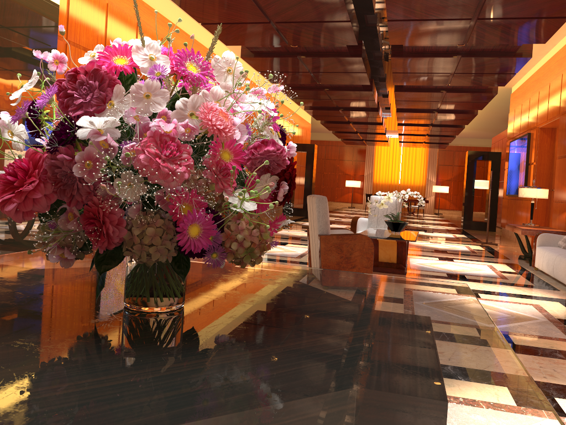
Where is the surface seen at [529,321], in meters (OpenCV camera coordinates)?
(2.15, 1.12, 4.28)

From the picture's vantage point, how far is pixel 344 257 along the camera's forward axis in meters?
4.93

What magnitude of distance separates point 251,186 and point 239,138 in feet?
0.37

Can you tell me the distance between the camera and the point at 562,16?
5881 millimetres

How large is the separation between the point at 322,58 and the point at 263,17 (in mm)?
2109

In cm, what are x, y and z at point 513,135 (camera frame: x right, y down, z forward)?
(612, -153, 1301)

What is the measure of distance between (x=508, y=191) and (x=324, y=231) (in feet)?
31.3

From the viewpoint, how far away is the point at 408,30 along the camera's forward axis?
6736 mm

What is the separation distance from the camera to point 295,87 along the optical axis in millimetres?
11512

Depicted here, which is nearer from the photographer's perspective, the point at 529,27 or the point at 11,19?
the point at 11,19

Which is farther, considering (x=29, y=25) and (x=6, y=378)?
(x=29, y=25)

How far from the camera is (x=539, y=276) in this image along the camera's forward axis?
681 centimetres

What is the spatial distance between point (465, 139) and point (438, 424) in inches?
1093

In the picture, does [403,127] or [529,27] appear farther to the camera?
[403,127]

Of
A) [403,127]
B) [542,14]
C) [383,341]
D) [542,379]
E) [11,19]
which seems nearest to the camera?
[383,341]

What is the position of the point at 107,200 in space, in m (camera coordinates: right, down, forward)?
(-0.34, 0.01, 0.95)

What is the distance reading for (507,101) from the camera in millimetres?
15774

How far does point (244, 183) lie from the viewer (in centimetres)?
129

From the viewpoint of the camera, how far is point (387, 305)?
4.34 feet

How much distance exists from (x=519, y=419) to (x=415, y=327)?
1.44ft

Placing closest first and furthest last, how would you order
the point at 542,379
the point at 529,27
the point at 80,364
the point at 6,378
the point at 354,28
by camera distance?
the point at 6,378
the point at 80,364
the point at 542,379
the point at 529,27
the point at 354,28

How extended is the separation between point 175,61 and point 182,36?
8.86 metres

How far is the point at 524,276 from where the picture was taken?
6772mm
